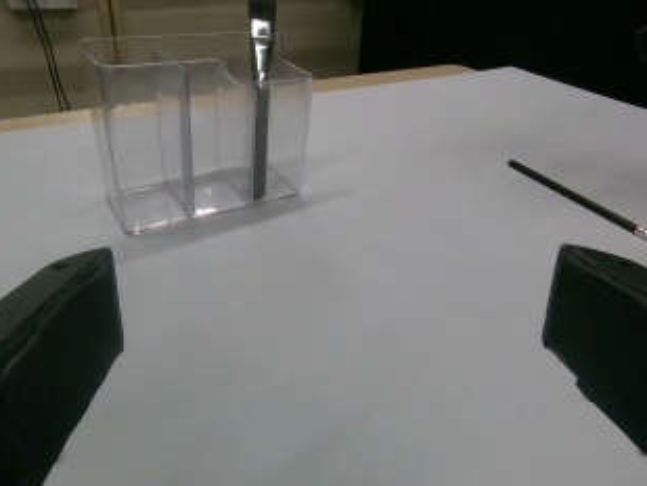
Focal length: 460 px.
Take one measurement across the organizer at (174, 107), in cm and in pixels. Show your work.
Physical size ~ 11.2 cm
Opposite edges: (192, 37), (219, 213)
Size in pixels = sqrt((219 - 192)**2 + (213 - 37)**2) = 178 px
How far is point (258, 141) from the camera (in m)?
0.285
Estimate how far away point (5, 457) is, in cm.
6.0
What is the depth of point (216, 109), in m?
0.258
